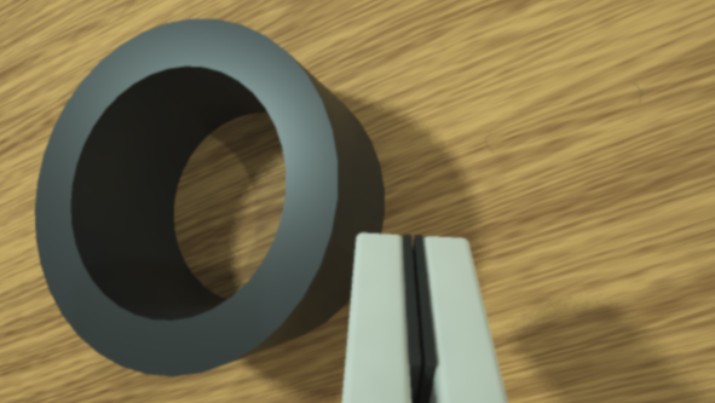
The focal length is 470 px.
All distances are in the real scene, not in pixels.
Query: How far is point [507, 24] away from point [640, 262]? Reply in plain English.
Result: distance from point [507, 24] to point [640, 262] is roughly 9.0cm
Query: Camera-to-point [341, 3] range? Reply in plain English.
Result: Point [341, 3] sits 18.3cm from the camera.
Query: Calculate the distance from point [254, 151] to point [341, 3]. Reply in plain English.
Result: The Euclidean distance from point [254, 151] to point [341, 3] measures 6.8cm.
